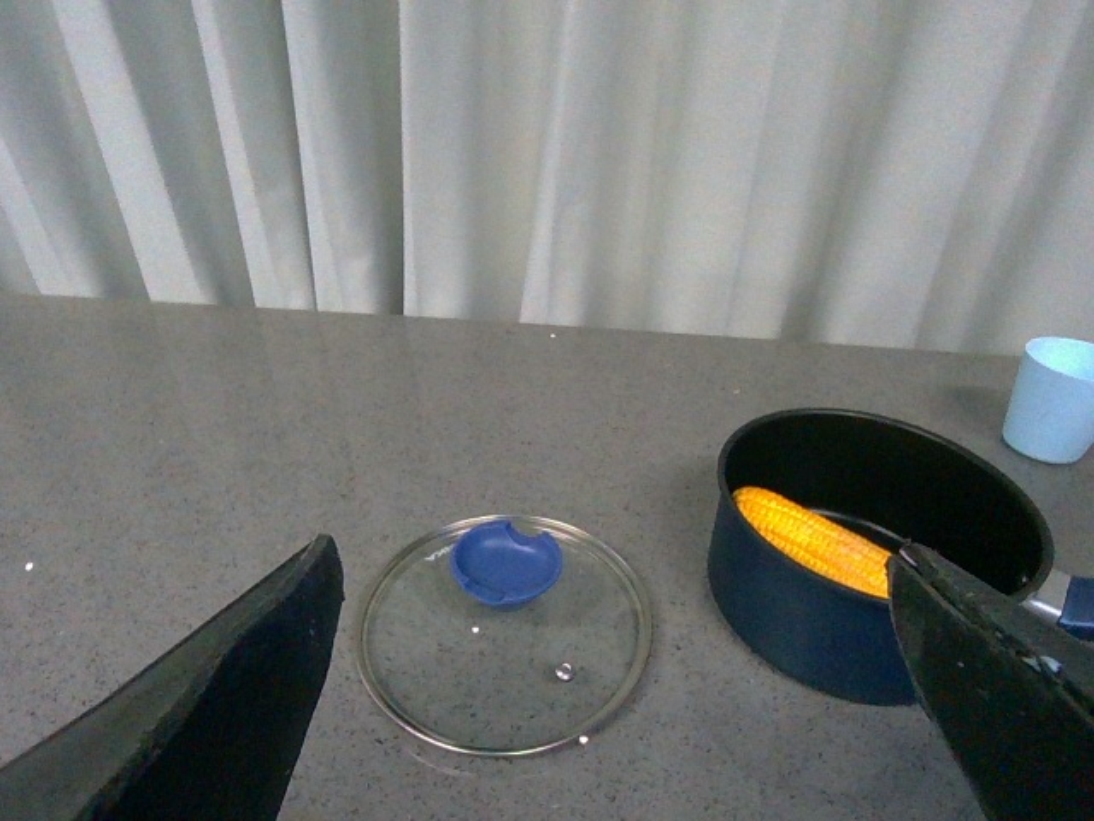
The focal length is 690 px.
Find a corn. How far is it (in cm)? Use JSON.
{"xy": [817, 543], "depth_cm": 38.4}
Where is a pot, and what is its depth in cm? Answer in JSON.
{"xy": [891, 479], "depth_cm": 44.5}
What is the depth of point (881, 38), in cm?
58.7
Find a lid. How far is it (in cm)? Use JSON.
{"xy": [515, 667], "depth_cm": 37.0}
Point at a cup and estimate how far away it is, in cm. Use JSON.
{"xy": [1050, 414], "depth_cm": 52.7}
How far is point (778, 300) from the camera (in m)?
0.71
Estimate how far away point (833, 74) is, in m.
0.59
